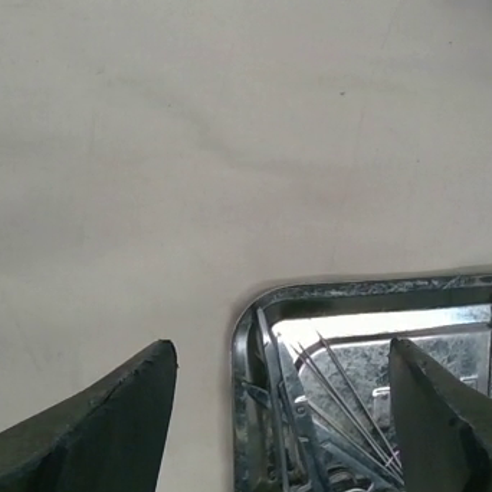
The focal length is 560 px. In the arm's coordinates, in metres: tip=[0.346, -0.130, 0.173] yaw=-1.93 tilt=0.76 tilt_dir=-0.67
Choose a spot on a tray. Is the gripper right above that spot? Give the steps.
Tray: pixel (310, 343)
Spot straight below the gripper: (212, 263)
Offset right in the image ~ 0.054 m
Offset up in the image ~ -0.047 m
Image right, in the arm's axes = (cos(yaw), sin(yaw)) = (cos(-1.93), sin(-1.93)) = (-0.352, -0.936)
Image up, in the arm's axes = (-sin(yaw), cos(yaw)) = (0.936, -0.352)
Move = offset right * image right + offset up * image up = 0.054 * (-0.352, -0.936) + (-0.047) * (0.936, -0.352) = (-0.063, -0.034) m
Target = tip + move = (0.346, -0.130) + (-0.063, -0.034) = (0.283, -0.164) m
Length of the move = sqrt((-0.063)**2 + (-0.034)**2) = 0.072 m
Lined up (within 0.02 m)? 0.072 >= 0.02, so no
